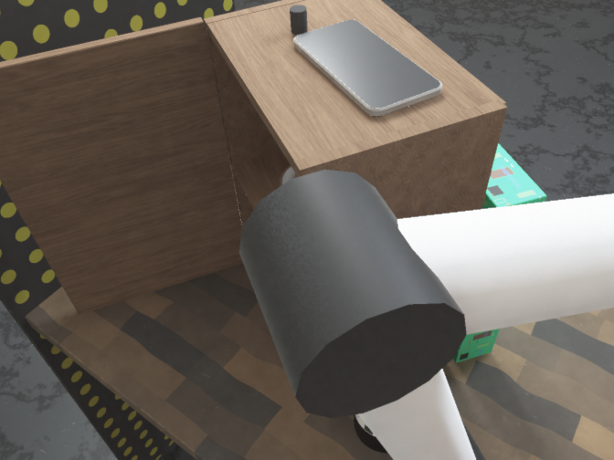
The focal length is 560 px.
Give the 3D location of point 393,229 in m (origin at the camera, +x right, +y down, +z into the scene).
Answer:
(0.039, 0.000, 0.255)

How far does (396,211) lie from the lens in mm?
506

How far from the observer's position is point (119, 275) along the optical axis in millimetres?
818

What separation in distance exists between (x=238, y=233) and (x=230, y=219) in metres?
0.033

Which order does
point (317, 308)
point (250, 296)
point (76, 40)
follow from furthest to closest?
point (250, 296) → point (76, 40) → point (317, 308)

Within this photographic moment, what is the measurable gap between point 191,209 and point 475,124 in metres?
0.441

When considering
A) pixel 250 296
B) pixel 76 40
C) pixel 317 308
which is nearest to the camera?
pixel 317 308

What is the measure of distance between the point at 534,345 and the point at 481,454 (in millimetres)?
277

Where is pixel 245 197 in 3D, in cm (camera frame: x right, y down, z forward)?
(-8.9, -4.7, 79.8)

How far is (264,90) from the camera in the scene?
1.665 feet

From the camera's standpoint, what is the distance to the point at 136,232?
2.543 ft

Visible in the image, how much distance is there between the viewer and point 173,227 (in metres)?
0.794

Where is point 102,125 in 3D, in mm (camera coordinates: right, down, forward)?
(-240, -123, 648)

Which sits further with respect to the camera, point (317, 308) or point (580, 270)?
point (580, 270)

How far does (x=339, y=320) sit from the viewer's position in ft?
0.717

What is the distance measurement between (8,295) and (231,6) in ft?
1.931

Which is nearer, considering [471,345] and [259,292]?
[259,292]

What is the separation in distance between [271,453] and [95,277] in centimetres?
35.5

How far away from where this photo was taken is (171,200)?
2.492 ft

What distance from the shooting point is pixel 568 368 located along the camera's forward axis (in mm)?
751

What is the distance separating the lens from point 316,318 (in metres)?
0.224

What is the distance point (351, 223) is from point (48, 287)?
0.756 m

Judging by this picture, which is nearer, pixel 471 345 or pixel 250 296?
pixel 471 345
